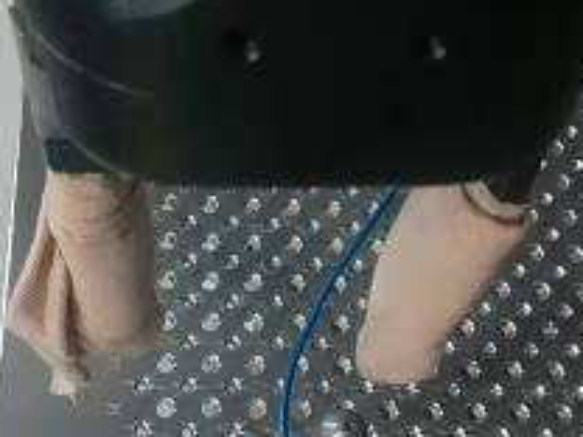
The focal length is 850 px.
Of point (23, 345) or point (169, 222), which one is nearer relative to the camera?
point (23, 345)

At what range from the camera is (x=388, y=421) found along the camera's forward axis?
37.9 centimetres

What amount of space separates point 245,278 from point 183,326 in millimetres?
37

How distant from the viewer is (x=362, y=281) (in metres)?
0.406

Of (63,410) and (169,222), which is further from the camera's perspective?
(169,222)

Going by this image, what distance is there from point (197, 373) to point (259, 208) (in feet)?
0.290

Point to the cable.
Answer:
(304, 334)

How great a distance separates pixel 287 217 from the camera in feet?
1.361

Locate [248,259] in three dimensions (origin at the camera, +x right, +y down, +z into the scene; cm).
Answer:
(-2.0, 1.9, 40.1)

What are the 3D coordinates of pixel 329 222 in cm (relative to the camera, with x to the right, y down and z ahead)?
(1.8, 0.2, 41.7)

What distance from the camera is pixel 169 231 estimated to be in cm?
40.0

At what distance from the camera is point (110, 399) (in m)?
0.361

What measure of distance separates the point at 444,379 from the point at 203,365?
11.0 centimetres

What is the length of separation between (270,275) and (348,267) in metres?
0.039

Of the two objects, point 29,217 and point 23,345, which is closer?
point 23,345

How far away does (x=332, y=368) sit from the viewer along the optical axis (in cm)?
38.6

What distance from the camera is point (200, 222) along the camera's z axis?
1.328 feet

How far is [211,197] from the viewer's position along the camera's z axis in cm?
41.1
